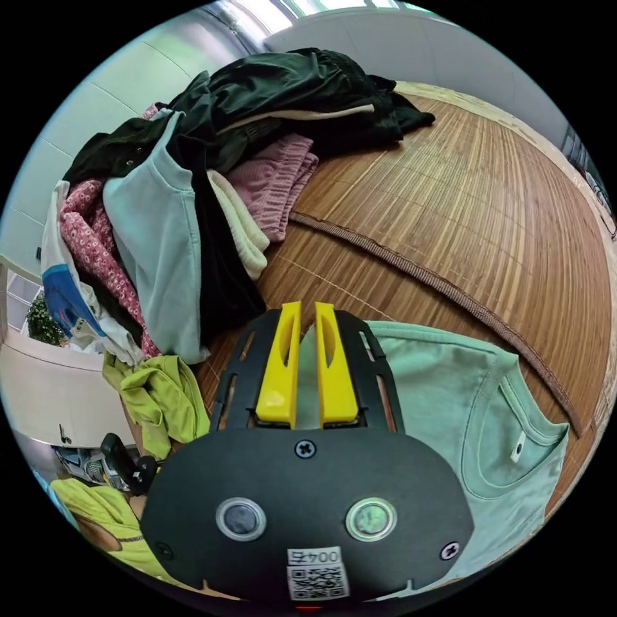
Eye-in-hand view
- Camera distance of the spot at pixel (x=198, y=290)?
- 179 mm
- What is the distance between the camera and the spot at pixel (x=423, y=303)?
- 155 mm
- The spot at pixel (x=458, y=396) and the spot at pixel (x=187, y=384): which of them is farther from the lens?
- the spot at pixel (x=187, y=384)
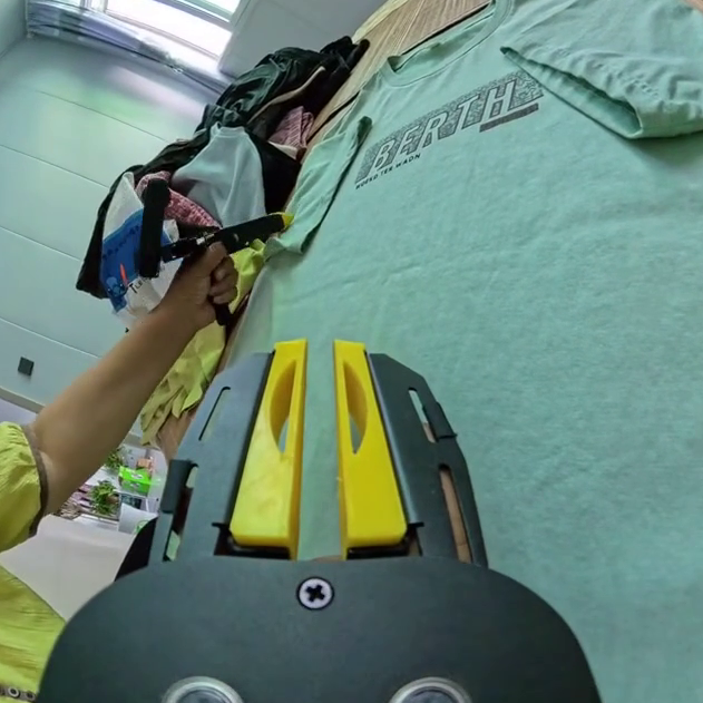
- Camera distance of the spot at pixel (x=544, y=495)?
- 101 mm
- What is the distance between the camera and the spot at pixel (x=469, y=197)?
- 197 mm
- The spot at pixel (x=461, y=426) and the spot at pixel (x=477, y=270): which of them is farther from the lens?
- the spot at pixel (x=477, y=270)
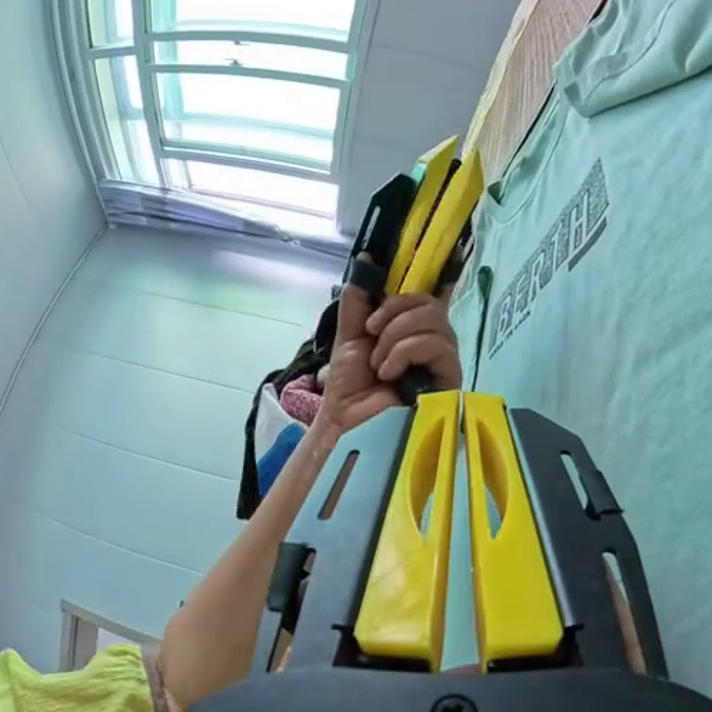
- Camera distance of the spot at pixel (x=554, y=295)?
- 284 mm
- What is the distance between the camera and the spot at pixel (x=352, y=165)?
- 2438 mm
- The spot at pixel (x=476, y=56) and the spot at pixel (x=235, y=694): which of them is farther from the lens?
- the spot at pixel (x=476, y=56)
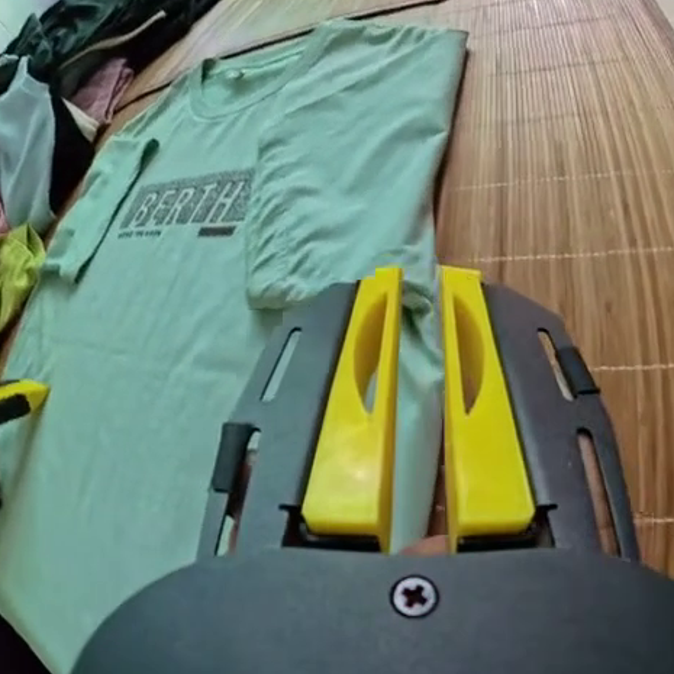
- Camera distance of the spot at pixel (x=605, y=515)?
- 57 mm
- What is the distance between the camera and the spot at pixel (x=328, y=422)?
- 80 mm
- The spot at pixel (x=326, y=250) and the spot at pixel (x=255, y=534): which of them is farther from the lens?
- the spot at pixel (x=326, y=250)
